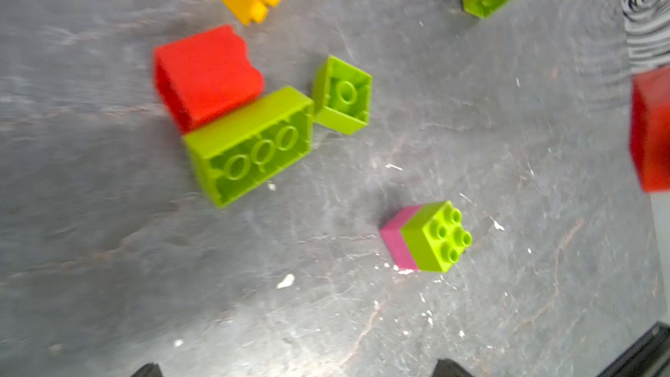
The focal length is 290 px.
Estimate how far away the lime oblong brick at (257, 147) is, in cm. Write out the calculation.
Real span ≈ 3.7 cm
Endpoints: (238, 109), (272, 175)
Apparent span = √((272 − 238)² + (175 − 109)²) = 74 px
Depth = focal length × real span ÷ apparent span = 290 × 3.7 ÷ 74 = 14.5 cm
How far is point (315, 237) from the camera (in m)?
0.187
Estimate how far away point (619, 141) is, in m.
0.419
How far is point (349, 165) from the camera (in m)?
0.203
